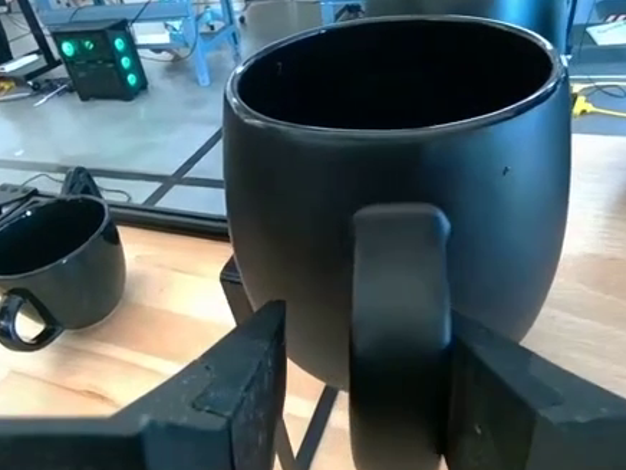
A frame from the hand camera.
Input: Numbering them 1 and 2 from the right in this photo, which gets number 1, the black mug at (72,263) or the handle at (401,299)?
Output: The handle
Input: Comparing closeness to the camera, which of these claims is a mistake: the handle is nearer or the black mug is nearer?
Output: The black mug is nearer
Input: Would the handle take up less of the picture if it were relocated to the black mug's position?
Output: Yes
Input: If the black mug were pushed straight toward the handle, which way would it move from the camera's view, left or right?
Output: Right
